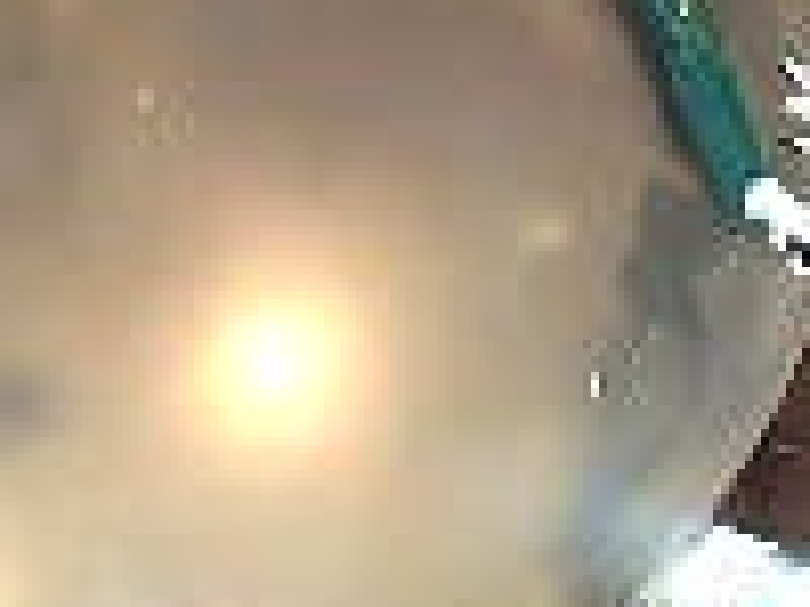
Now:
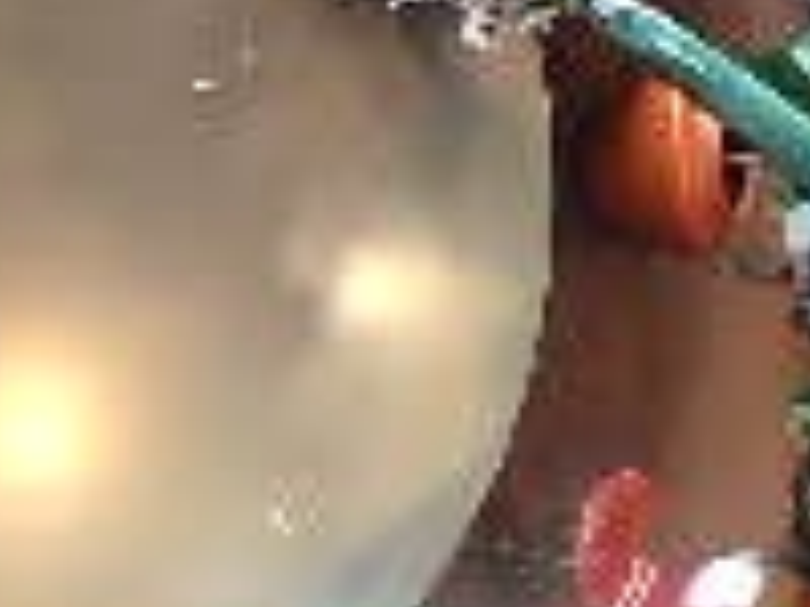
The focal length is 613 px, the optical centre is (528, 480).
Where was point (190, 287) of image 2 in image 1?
[483, 124]
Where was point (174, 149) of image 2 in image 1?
out of view
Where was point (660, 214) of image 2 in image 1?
out of view
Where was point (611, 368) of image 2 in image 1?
out of view
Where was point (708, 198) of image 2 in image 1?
out of view
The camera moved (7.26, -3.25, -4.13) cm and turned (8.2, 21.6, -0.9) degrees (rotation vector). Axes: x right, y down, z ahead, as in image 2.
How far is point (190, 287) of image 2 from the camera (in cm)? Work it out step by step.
In image 1: (483, 124)
Lens distortion: too large to triangulate
Depth by eye ≈ 34.2 cm
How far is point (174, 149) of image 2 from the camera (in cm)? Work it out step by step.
In image 1: out of view, so can't triangulate
Depth by eye ≈ 31.1 cm
